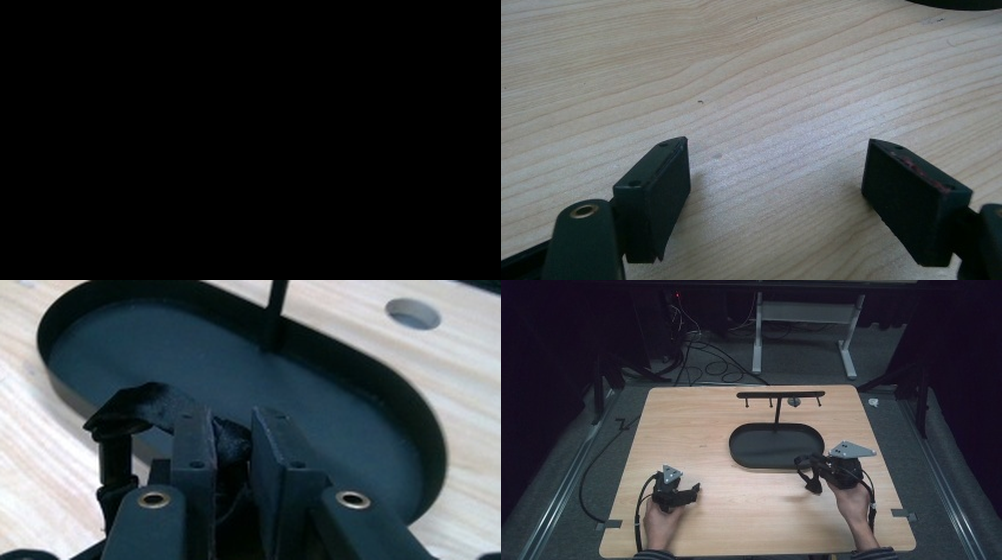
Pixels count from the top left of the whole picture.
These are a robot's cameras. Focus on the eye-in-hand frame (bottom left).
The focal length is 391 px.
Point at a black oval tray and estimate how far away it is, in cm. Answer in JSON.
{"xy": [392, 390], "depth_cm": 26.8}
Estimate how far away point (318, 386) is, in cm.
29.3
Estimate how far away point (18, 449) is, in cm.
25.3
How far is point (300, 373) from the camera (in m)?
0.30
